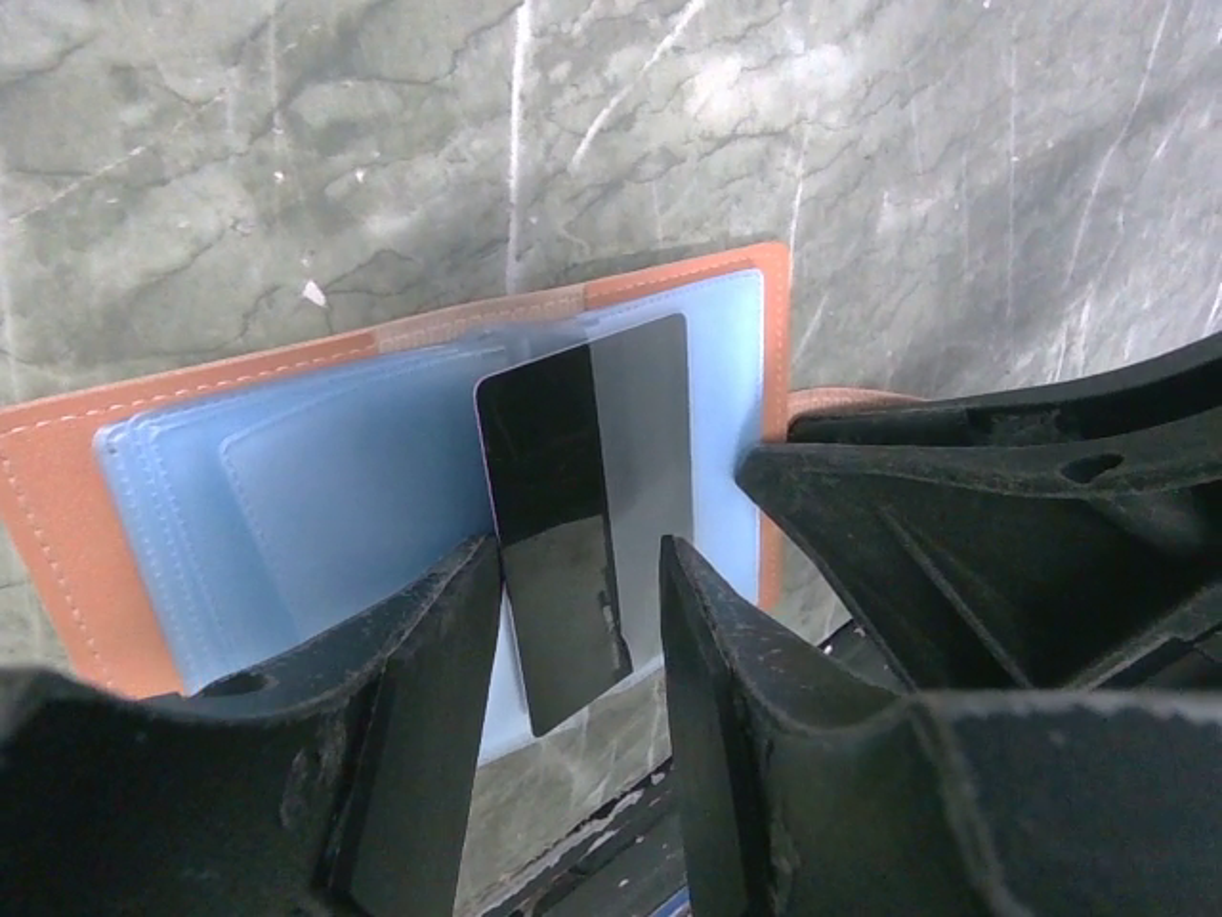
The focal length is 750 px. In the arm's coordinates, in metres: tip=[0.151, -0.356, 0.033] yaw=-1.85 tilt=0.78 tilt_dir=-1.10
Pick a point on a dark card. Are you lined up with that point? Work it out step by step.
Dark card: pixel (573, 478)
Where the gripper would land if it went straight down: (568, 525)
Offset right in the image ≈ 0.002 m
Offset up in the image ≈ 0.011 m
Image right, in the arm's axes = (cos(yaw), sin(yaw)) = (cos(-1.85), sin(-1.85)) = (-0.276, -0.961)
Image up, in the arm's axes = (-sin(yaw), cos(yaw)) = (0.961, -0.276)
Move = offset right × image right + offset up × image up = 0.002 × (-0.276, -0.961) + 0.011 × (0.961, -0.276) = (0.010, -0.005) m
Goal = tip + move = (0.151, -0.356) + (0.010, -0.005) = (0.161, -0.361) m
Length of the move = √(0.010² + (-0.005)²) = 0.011 m
Lined up (within 0.02 m)? 0.011 < 0.02, so yes
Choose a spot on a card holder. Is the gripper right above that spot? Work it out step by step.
Card holder: pixel (344, 497)
Where the gripper would land if it went straight down: (568, 525)
Offset right in the image ≈ -0.044 m
Offset up in the image ≈ 0.016 m
Image right, in the arm's axes = (cos(yaw), sin(yaw)) = (cos(-1.85), sin(-1.85)) = (-0.276, -0.961)
Image up, in the arm's axes = (-sin(yaw), cos(yaw)) = (0.961, -0.276)
Move = offset right × image right + offset up × image up = -0.044 × (-0.276, -0.961) + 0.016 × (0.961, -0.276) = (0.028, 0.038) m
Goal = tip + move = (0.151, -0.356) + (0.028, 0.038) = (0.179, -0.318) m
Length of the move = √(0.028² + 0.038²) = 0.047 m
Lined up (within 0.02 m)? 0.047 ≥ 0.02, so no
